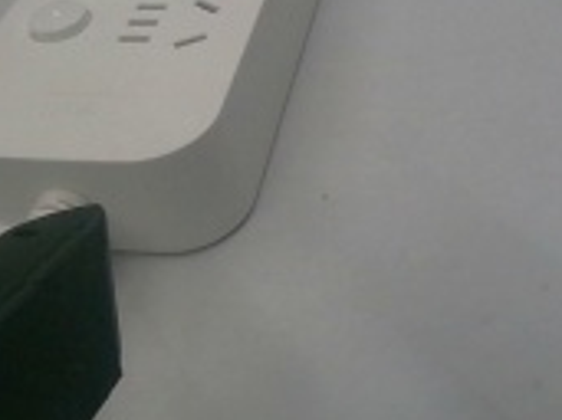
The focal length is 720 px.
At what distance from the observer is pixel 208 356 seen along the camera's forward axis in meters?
0.150

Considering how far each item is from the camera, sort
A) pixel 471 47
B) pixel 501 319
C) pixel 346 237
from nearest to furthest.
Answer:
pixel 501 319
pixel 346 237
pixel 471 47

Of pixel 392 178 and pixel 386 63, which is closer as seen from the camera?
pixel 392 178

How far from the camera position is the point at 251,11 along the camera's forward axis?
17.2 cm

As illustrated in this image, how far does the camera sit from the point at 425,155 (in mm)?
176

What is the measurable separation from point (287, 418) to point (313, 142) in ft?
0.244

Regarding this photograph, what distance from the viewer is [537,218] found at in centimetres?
15.9

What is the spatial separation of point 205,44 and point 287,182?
0.126 feet

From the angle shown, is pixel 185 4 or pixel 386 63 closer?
pixel 185 4

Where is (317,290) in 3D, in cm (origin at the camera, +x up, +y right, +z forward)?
(-1.7, 0.8, 15.6)

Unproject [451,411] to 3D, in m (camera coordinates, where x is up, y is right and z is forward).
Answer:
(-0.038, 0.032, 0.133)

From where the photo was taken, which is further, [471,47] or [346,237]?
[471,47]

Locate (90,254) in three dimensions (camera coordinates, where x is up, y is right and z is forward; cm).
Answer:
(-0.5, -2.2, 8.6)

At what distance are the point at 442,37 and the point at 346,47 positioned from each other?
0.092ft

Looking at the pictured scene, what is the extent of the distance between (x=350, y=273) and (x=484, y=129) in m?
0.055

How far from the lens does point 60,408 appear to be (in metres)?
0.080

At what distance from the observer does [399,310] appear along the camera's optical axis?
0.149 metres

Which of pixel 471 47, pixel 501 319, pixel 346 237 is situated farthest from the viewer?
pixel 471 47

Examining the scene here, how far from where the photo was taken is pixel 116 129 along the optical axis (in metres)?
0.152

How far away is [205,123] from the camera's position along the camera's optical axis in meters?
0.149

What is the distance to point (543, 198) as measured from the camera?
16.2 centimetres

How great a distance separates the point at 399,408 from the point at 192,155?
65 millimetres

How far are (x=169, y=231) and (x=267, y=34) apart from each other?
55 mm
